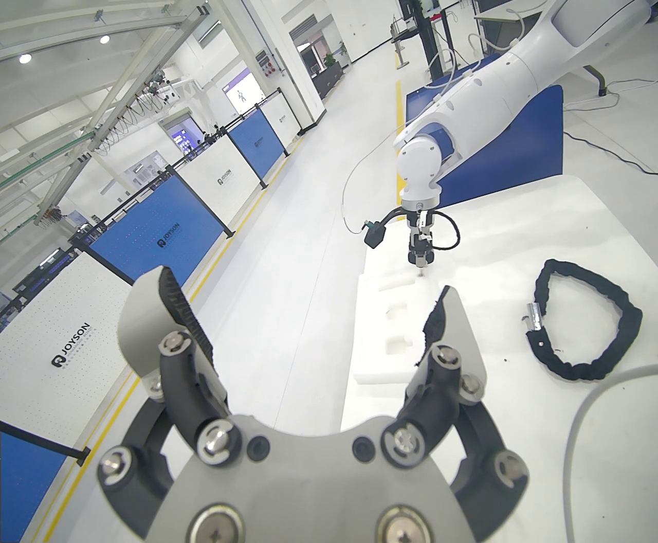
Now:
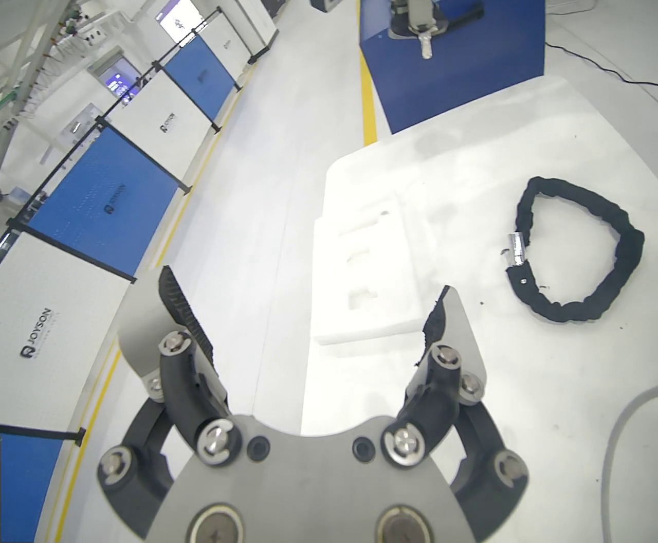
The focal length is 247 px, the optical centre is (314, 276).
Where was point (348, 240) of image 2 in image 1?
[388, 296]
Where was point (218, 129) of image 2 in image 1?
[265, 186]
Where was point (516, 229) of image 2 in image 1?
[534, 300]
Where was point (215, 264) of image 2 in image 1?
[246, 304]
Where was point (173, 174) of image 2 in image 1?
[221, 219]
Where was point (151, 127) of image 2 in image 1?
[210, 179]
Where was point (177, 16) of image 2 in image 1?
[240, 89]
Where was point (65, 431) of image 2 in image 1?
[71, 446]
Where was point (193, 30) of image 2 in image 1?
[256, 104]
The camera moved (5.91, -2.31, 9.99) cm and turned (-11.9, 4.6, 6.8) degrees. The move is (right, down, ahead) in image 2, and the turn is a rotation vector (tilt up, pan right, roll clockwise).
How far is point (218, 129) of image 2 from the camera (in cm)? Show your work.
Match in image 1: (265, 186)
Lens distortion: small
Without the rotation = (265, 186) rotated by (11.9, -4.6, -6.8) degrees = (223, 128)
Disparity in x = 223 − 218 = 5 px, too small to triangulate
Estimated depth ≈ 393.5 cm
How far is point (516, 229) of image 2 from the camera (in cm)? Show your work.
Match in image 1: (534, 300)
Lens distortion: too large to triangulate
Estimated depth ≈ 38.0 cm
